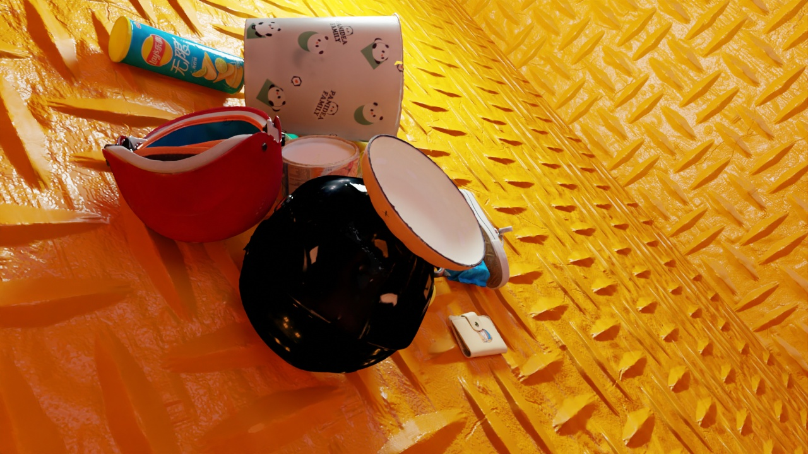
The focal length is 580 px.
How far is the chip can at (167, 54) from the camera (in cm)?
96.5
